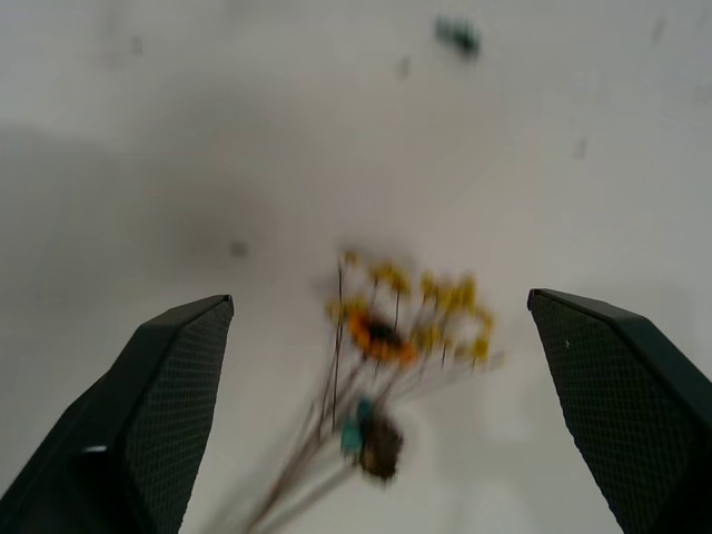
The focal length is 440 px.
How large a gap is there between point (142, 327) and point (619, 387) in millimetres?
81

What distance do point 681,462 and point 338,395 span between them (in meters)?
0.162

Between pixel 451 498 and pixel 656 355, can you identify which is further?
pixel 451 498

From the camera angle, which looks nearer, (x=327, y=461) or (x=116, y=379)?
(x=116, y=379)

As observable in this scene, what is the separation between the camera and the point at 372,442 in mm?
201

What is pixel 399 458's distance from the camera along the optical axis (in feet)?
0.672

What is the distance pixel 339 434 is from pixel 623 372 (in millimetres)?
156

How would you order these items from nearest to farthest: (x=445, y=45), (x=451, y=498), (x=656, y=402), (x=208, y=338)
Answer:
(x=656, y=402), (x=208, y=338), (x=451, y=498), (x=445, y=45)

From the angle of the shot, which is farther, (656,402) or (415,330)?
(415,330)

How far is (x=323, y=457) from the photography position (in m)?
0.202

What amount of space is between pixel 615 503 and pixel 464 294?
6.35 inches

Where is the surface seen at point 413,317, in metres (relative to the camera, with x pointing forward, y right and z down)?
(0.224, 0.032, 0.026)

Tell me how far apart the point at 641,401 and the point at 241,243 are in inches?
7.55

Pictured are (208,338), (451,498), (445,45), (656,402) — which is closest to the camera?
(656,402)

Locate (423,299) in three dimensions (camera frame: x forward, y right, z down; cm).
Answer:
(22.7, 3.8, 1.7)

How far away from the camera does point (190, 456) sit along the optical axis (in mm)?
77

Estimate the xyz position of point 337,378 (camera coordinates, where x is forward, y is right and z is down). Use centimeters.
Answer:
(21.3, -0.6, 5.5)

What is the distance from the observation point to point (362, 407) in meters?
0.209

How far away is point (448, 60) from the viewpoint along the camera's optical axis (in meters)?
0.285

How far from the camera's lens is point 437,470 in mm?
204

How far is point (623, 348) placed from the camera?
0.231 ft

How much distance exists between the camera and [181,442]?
73 mm

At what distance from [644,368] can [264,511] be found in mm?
177
